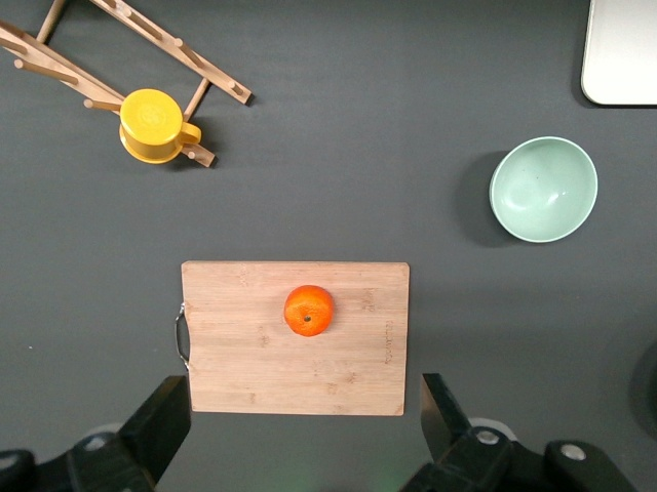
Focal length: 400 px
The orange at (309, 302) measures 6.6 centimetres across.
